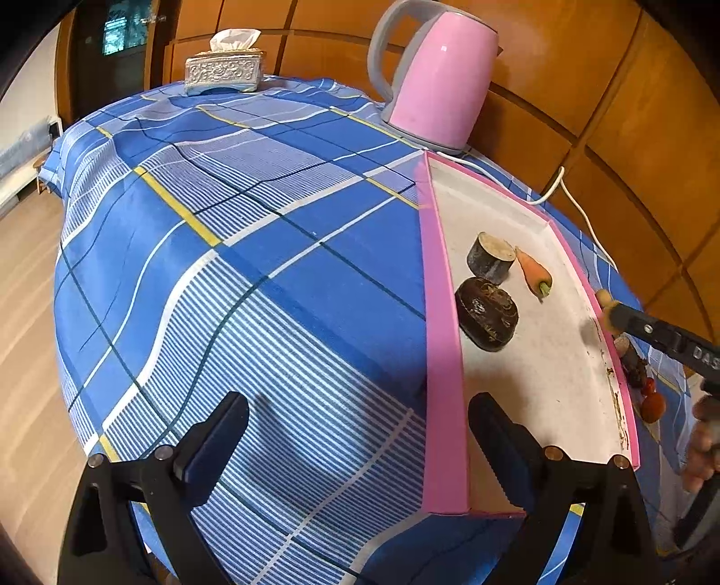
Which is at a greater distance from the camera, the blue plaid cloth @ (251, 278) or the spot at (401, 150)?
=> the spot at (401, 150)
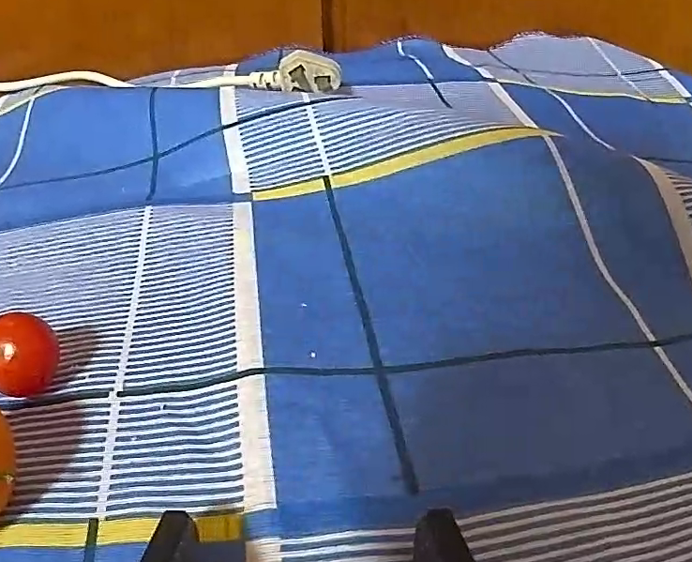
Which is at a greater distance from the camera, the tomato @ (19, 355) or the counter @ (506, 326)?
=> the counter
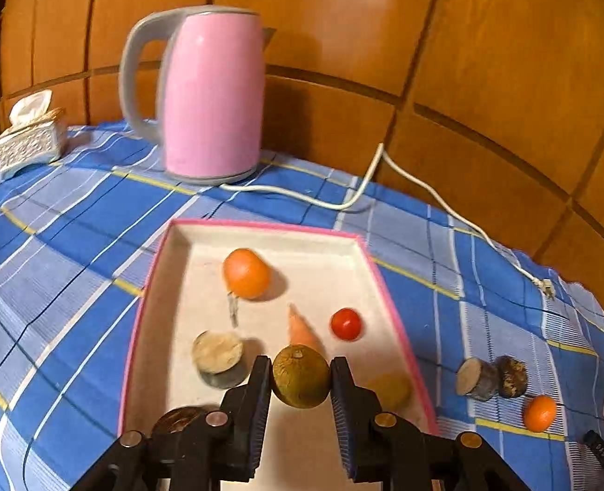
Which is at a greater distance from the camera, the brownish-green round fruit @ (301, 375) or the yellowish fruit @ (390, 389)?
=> the yellowish fruit
